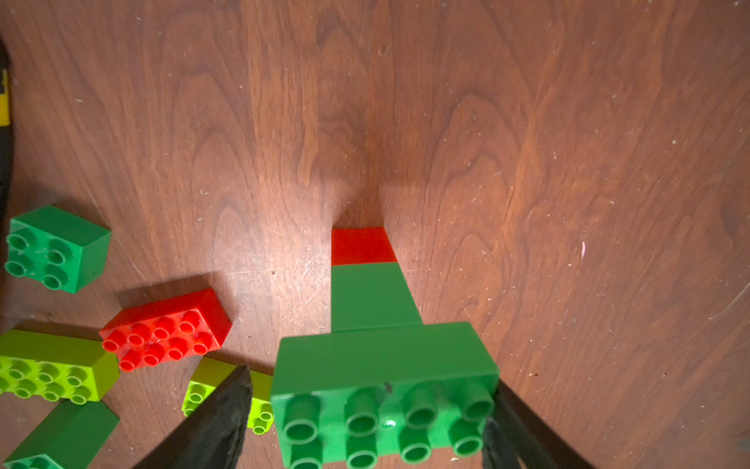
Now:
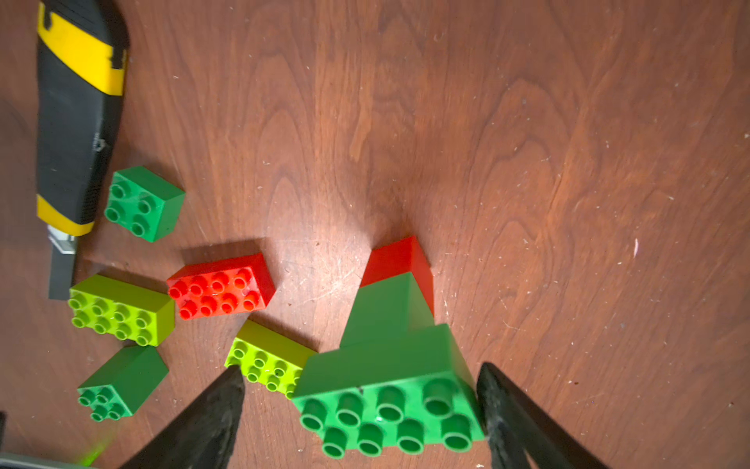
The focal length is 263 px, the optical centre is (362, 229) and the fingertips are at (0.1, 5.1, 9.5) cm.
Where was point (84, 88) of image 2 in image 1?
out of view
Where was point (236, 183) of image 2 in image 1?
[172, 216]
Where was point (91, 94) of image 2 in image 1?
out of view
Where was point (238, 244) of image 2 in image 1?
[182, 281]
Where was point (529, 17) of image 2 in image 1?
[474, 31]
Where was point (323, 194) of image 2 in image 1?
[273, 222]
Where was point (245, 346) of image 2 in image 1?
[203, 388]
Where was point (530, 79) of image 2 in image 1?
[479, 94]
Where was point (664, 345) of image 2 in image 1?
[609, 332]
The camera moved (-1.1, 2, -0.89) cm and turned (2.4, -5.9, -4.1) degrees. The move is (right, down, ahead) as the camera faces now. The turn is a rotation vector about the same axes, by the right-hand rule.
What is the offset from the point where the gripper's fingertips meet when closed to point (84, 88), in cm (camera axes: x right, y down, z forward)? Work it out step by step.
Same point in image 1: out of view, so can't triangulate
Estimated depth ≈ 14.1 cm
Right of the camera ≈ -14.9 cm
Down from the camera ≈ -7.1 cm
Offset = (right, down, depth) - fingertips = (-14.9, -7.1, 14.1) - (0.1, 5.1, 9.5) = (-15.0, -12.2, 4.6) cm
If I closed now, would that point be between the fingertips? no
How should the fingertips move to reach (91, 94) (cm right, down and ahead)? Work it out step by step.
Same point in image 1: out of view, so can't triangulate
Estimated depth ≈ 14.2 cm
Right of the camera ≈ -14.6 cm
Down from the camera ≈ -6.8 cm
Offset = (right, down, depth) - fingertips = (-14.6, -6.8, 14.2) - (0.1, 5.1, 9.5) = (-14.7, -11.9, 4.7) cm
If I closed now, would that point be between the fingertips? no
